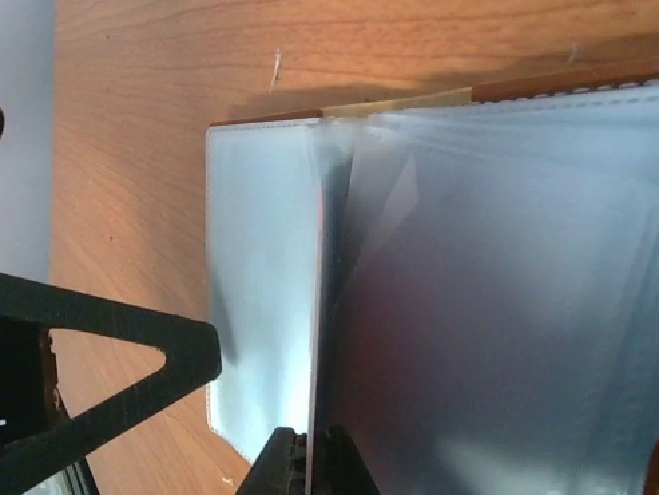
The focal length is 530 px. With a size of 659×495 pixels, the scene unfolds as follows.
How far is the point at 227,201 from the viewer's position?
0.147 meters

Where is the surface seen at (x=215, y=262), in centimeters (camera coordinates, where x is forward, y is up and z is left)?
(15.5, -0.5, 3.4)

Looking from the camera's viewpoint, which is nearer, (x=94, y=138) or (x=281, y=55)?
(x=281, y=55)

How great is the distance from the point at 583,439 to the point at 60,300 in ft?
0.391

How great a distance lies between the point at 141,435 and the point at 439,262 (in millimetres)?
221

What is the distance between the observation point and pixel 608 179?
72 millimetres

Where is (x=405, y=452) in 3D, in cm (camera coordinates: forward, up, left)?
(10.1, -4.0, -1.5)

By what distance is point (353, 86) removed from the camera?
12.2 cm

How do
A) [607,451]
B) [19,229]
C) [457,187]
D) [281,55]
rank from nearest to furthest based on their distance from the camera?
[607,451] → [457,187] → [281,55] → [19,229]

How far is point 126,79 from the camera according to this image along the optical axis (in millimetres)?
259

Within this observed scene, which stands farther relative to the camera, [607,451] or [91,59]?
[91,59]

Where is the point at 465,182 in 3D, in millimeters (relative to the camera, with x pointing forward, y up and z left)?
(90, 11, -23)

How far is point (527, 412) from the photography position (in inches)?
3.17

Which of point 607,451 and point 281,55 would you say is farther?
point 281,55

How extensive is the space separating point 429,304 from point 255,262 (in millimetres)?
56

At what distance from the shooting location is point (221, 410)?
16.2 cm

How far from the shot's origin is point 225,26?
17.3 centimetres

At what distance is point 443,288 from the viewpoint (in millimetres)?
93

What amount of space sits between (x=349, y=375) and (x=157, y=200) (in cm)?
14.9

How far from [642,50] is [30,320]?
0.135 metres

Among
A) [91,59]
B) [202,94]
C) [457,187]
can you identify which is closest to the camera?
[457,187]

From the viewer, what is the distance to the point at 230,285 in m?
0.148

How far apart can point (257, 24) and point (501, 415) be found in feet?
0.418
